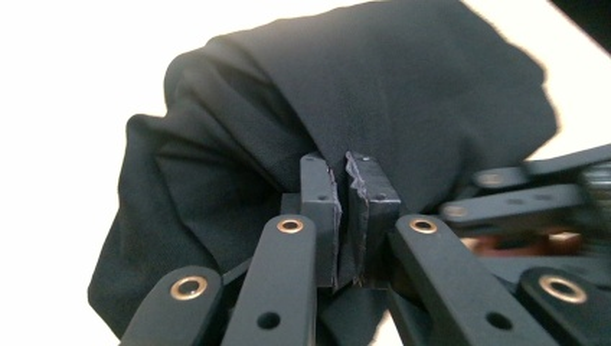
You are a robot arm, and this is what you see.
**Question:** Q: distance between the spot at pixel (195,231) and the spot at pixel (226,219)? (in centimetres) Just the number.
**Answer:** 1.4

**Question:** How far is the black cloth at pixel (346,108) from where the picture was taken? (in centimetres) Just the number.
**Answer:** 12.5

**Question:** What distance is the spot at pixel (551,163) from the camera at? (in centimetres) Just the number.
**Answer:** 12.7

